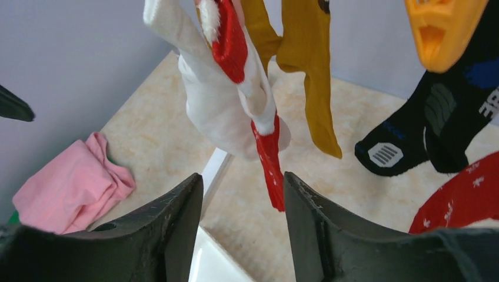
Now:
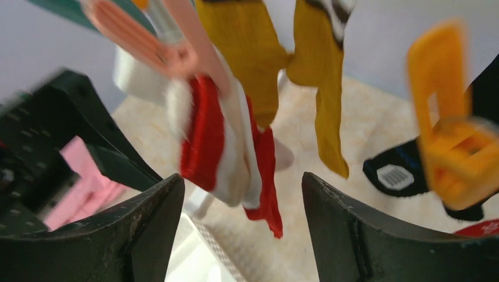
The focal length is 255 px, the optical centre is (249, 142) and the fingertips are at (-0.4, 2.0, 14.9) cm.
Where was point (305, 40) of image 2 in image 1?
[293, 15]
